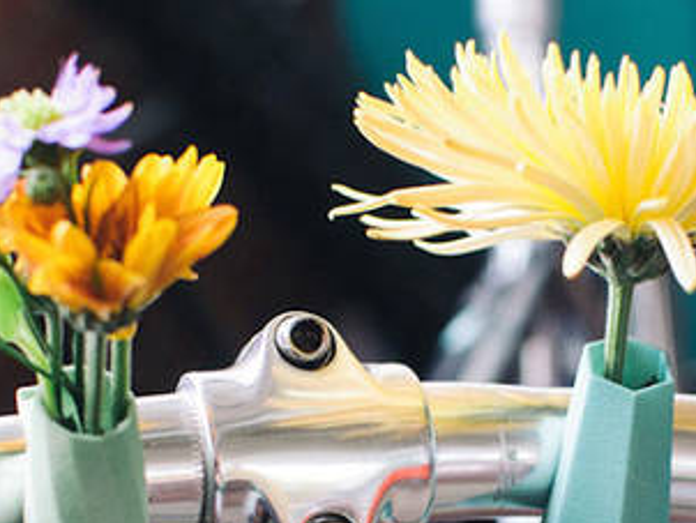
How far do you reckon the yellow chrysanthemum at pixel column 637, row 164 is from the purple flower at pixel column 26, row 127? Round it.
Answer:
I get 12 centimeters.
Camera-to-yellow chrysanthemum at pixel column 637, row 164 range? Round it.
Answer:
46 centimeters.
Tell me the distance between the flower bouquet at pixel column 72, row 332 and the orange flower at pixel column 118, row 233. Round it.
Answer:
Just about 5 centimeters.
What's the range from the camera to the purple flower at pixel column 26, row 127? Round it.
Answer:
Roughly 43 centimeters.
